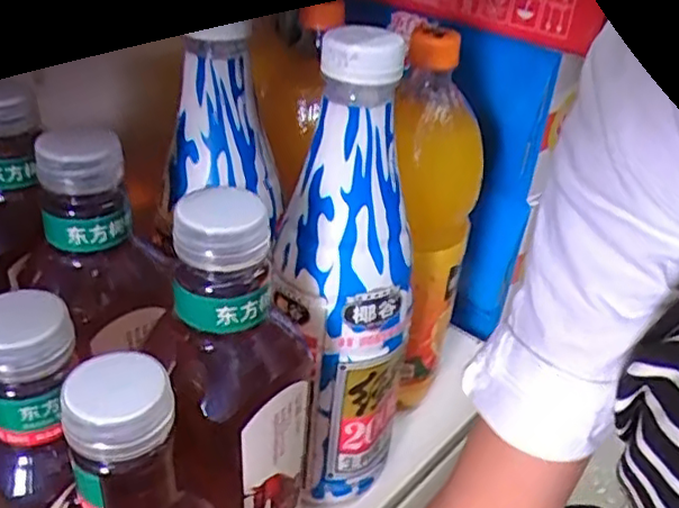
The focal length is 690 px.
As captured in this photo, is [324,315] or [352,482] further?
[352,482]

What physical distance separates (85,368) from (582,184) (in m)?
0.201

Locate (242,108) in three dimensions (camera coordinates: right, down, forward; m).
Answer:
(-0.054, -0.081, 0.382)

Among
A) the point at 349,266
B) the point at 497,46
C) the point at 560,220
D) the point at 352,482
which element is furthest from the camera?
the point at 497,46

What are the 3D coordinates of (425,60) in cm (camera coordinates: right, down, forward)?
(5.1, -11.6, 41.0)

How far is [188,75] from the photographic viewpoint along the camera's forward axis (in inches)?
14.66

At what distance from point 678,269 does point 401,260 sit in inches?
5.96

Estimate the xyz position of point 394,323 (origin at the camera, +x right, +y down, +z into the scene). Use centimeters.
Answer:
(3.0, 3.9, 38.3)

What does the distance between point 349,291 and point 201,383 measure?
0.306 feet

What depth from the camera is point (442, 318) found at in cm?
48.8

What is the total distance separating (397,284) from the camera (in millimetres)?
374

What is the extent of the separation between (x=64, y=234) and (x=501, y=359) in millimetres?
217

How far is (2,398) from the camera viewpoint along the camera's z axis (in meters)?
0.286

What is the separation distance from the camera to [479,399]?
0.303 metres

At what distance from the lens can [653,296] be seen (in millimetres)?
251

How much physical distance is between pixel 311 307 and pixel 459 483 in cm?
11.6

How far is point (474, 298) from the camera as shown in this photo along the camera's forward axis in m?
0.606

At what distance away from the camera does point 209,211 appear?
285 millimetres

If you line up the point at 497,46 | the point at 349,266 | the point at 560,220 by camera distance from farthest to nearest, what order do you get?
the point at 497,46
the point at 349,266
the point at 560,220

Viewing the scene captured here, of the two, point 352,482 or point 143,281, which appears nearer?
point 143,281

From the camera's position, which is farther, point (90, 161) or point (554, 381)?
point (90, 161)

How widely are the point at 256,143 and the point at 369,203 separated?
8.8 centimetres

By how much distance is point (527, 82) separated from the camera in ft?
1.666
